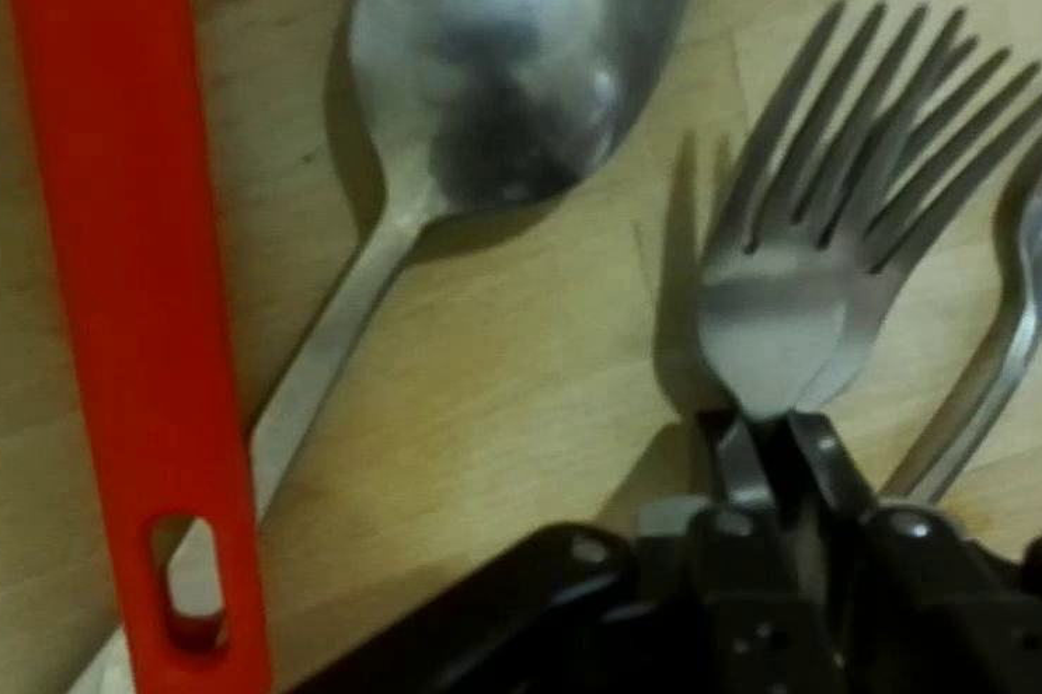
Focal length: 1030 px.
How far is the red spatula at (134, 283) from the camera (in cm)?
12.7
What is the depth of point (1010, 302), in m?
0.182
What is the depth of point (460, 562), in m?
0.176
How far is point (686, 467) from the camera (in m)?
0.180
